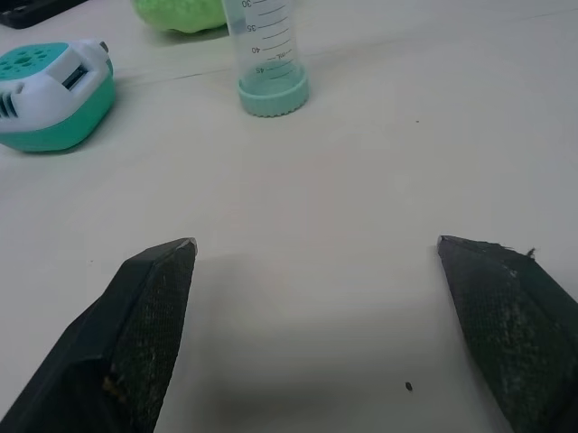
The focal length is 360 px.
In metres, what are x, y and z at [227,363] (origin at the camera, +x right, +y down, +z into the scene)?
(-0.016, 0.038, 0.092)

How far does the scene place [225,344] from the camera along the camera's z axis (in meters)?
0.10

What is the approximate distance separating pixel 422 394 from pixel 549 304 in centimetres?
3.8

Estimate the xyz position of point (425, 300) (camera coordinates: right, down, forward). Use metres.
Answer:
(0.038, 0.023, 0.098)

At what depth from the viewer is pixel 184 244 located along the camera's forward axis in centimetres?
9.3

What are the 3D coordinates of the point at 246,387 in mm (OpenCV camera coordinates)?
(-11, 42, 88)

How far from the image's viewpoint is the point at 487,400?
0.264 feet

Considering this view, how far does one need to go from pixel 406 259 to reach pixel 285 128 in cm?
8.9

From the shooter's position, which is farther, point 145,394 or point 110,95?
point 110,95

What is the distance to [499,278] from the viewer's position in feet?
0.24

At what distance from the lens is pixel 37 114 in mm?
167

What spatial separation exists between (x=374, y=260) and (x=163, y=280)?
0.204 feet

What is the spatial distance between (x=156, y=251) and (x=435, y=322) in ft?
0.24

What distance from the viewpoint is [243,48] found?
0.529ft

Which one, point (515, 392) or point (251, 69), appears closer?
point (515, 392)

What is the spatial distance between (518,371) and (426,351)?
0.03m

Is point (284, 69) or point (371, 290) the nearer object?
point (371, 290)

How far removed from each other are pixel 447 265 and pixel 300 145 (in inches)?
3.26

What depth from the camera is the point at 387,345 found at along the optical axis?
0.09 meters

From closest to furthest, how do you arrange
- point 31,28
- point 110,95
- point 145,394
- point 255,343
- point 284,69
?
point 145,394 → point 255,343 → point 284,69 → point 110,95 → point 31,28

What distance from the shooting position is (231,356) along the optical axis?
0.09 metres

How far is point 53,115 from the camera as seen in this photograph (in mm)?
169

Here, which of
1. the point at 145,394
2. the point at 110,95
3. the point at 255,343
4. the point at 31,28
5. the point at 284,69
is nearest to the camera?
the point at 145,394
